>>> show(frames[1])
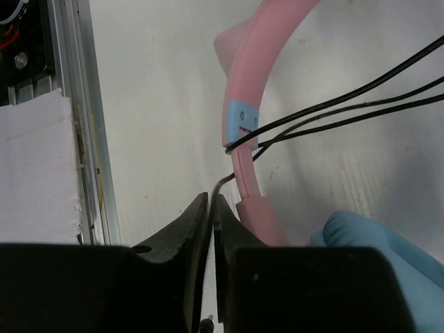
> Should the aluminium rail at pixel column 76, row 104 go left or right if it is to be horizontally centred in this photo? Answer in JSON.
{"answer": "right"}
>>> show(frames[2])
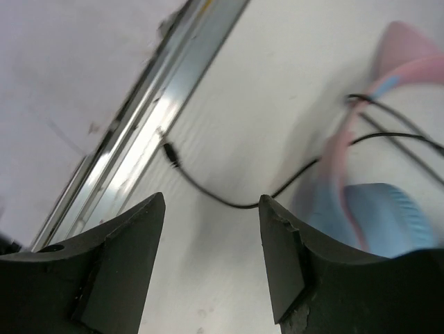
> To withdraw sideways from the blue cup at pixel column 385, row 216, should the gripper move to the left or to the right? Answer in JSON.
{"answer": "left"}
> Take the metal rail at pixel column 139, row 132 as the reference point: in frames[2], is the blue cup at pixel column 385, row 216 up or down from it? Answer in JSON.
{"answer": "down"}
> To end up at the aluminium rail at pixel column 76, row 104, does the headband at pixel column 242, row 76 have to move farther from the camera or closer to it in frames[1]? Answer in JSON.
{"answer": "farther"}
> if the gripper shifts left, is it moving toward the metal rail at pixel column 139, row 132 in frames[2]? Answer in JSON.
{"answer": true}
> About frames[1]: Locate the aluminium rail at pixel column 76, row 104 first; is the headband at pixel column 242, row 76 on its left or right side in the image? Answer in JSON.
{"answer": "right"}
